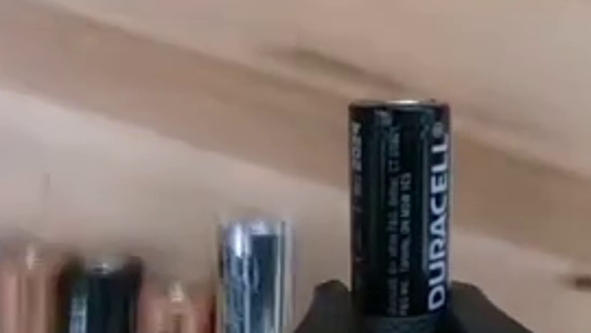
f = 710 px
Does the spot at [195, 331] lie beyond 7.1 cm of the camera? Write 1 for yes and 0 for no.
1
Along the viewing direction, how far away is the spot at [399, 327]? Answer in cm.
Close to 9.7 cm.
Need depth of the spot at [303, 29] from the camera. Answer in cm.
I'd estimate 12.7 cm.
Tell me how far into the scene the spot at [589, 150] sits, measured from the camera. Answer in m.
Around 0.122 m.
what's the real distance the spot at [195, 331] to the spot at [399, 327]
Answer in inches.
It comes to 1.8 in.
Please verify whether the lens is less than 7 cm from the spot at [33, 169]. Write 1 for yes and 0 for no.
0
